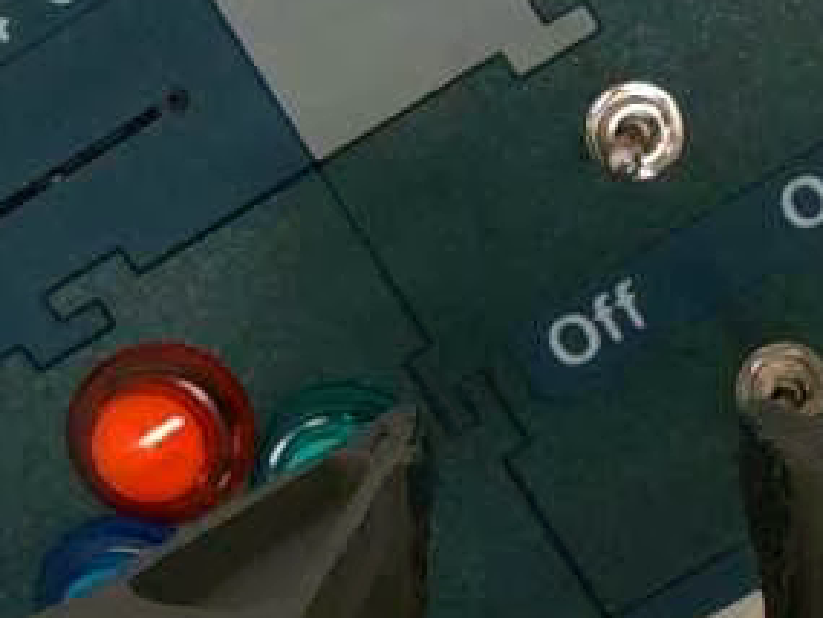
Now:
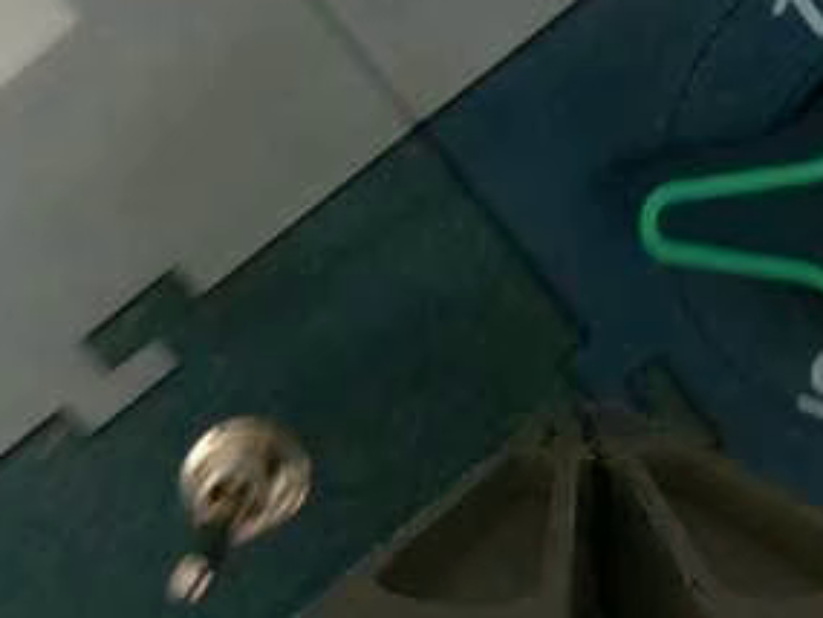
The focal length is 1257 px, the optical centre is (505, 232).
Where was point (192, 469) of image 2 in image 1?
[592, 119]
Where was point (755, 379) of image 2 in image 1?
out of view
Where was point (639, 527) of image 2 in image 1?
on the gripper
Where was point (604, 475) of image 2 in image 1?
on the gripper
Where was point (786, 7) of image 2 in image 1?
out of view
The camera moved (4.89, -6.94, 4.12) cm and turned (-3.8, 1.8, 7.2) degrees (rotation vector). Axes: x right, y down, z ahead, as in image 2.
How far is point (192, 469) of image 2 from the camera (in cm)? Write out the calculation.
In image 1: (592, 119)
Lens distortion: small
With the camera's turn undone = (592, 119) rotated by (3.8, -1.8, -7.2) degrees = (533, 27)
Parallax in y = 27 - 469 = -442 px
Pixels from centre = 27 - 232 = -205 px
Depth = (focal length * move down - pixels from centre * move ahead) / parallax = (1257 * (-6.94) - (-205) * 4.12) / (-442) = (-8723.58 - (-844.6)) / (-442) = -7878.98 / (-442) = 17.8 cm
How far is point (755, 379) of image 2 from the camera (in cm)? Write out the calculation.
In image 1: out of view, so can't triangulate
Depth ≈ 18.0 cm
